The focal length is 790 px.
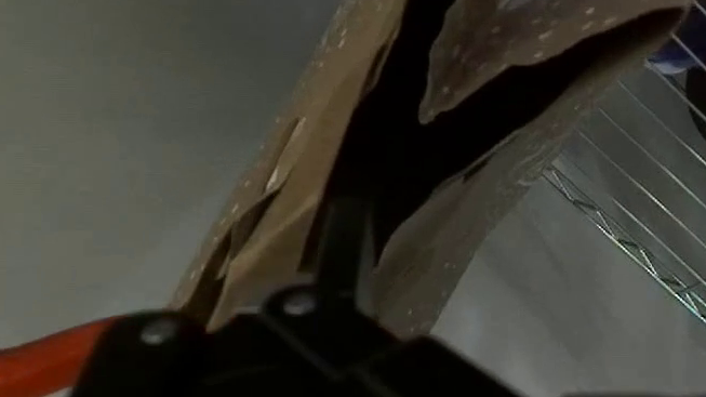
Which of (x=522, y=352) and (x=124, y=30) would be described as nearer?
(x=124, y=30)

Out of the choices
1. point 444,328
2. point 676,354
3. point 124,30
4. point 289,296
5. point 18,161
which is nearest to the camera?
point 289,296

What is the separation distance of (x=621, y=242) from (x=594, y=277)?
0.095 m

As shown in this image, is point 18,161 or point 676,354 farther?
point 676,354

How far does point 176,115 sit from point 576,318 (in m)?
0.542

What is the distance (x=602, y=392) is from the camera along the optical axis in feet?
3.048

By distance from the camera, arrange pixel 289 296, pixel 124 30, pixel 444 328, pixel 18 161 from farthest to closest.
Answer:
pixel 444 328
pixel 124 30
pixel 18 161
pixel 289 296

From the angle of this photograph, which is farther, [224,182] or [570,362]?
[570,362]

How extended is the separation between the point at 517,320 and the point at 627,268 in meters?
0.266

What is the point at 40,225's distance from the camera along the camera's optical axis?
0.563 metres

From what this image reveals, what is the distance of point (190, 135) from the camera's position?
2.164ft

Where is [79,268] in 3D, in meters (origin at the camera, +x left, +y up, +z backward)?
(0.185, -0.047, -0.573)

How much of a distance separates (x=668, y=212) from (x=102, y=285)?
0.881m

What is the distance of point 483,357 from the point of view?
81.5 cm

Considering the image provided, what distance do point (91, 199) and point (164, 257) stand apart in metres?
0.068

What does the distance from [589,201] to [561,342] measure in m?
0.218

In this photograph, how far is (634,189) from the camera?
1.116m

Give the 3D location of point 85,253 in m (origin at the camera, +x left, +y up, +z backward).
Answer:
(0.183, -0.037, -0.578)

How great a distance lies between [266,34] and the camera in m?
0.750

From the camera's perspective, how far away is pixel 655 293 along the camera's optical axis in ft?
3.549

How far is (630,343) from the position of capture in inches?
39.44

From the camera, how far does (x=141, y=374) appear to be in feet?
0.339

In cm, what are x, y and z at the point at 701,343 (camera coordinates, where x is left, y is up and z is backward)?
(-50.9, -21.3, -112.4)
